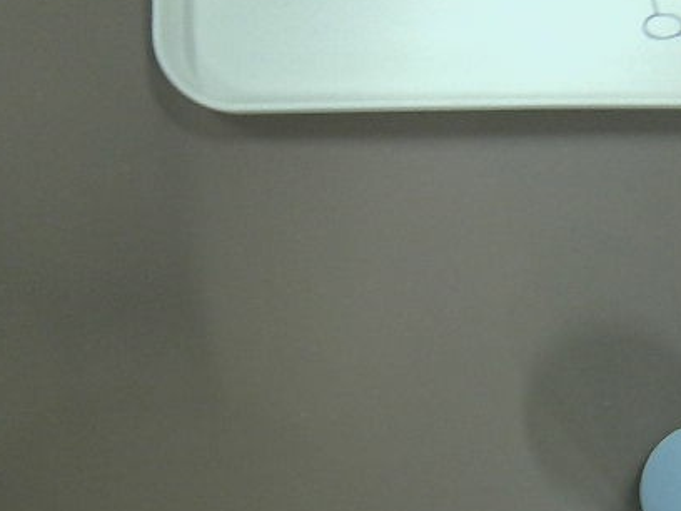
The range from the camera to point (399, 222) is 0.342 meters.
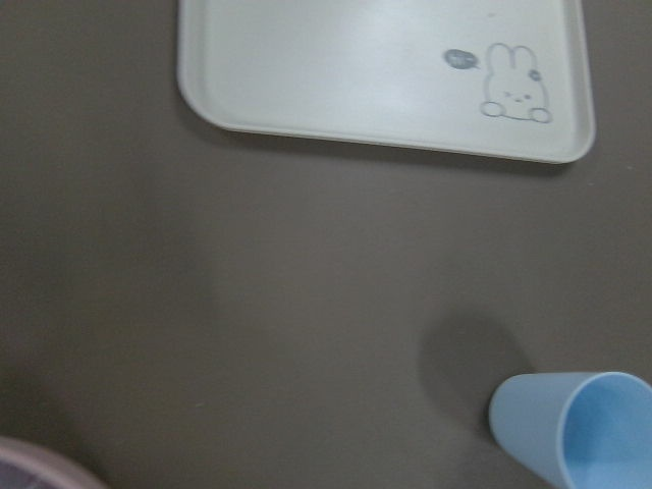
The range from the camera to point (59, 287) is 0.278 meters.
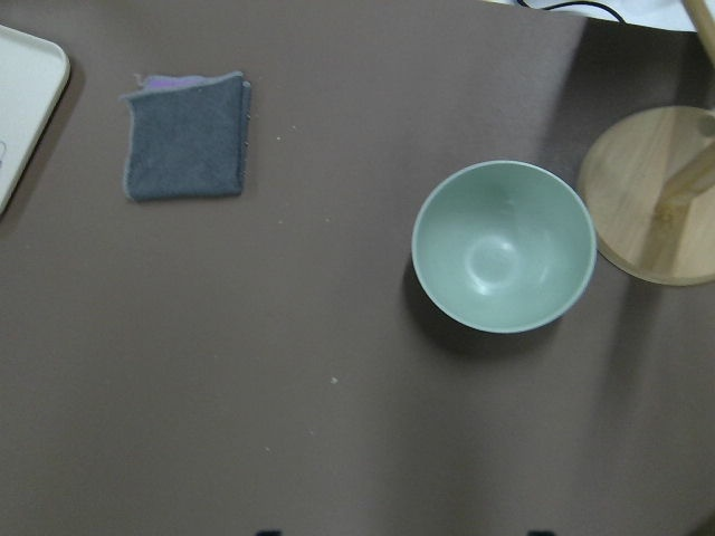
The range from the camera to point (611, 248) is 0.421 meters.
